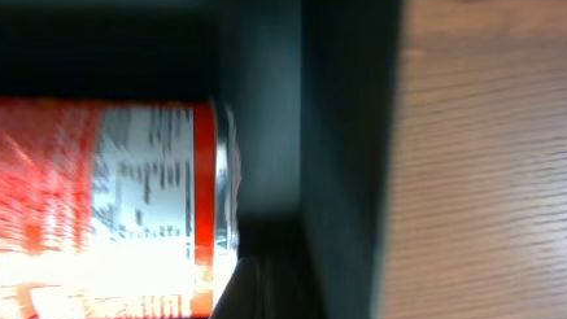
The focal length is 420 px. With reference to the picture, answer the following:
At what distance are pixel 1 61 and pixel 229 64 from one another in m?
0.079

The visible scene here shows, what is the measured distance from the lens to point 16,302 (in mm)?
112

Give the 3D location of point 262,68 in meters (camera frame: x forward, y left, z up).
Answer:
(0.158, 0.008, 0.035)

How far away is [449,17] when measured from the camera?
17.1 cm

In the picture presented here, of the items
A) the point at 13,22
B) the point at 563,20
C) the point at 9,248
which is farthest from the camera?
the point at 563,20

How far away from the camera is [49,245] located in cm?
10.9

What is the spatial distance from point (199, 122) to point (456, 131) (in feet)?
0.397

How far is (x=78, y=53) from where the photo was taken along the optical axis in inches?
5.61

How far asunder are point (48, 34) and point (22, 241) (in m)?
0.073

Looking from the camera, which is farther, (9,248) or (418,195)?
(418,195)

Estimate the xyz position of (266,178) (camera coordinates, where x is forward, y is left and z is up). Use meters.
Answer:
(0.176, 0.007, -0.008)

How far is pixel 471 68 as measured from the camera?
0.181 m

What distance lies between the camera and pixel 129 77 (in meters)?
0.149

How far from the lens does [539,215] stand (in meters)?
0.221

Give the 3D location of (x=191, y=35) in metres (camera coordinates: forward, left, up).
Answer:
(0.148, 0.033, 0.045)

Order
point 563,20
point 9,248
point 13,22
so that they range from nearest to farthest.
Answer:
point 9,248, point 13,22, point 563,20

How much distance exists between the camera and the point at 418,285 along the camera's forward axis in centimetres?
22.1

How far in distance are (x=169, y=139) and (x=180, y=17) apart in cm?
5.1

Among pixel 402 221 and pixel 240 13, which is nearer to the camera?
pixel 240 13

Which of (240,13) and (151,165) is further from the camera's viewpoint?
(240,13)

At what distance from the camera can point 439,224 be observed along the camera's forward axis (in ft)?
0.686

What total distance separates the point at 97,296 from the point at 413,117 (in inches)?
5.47
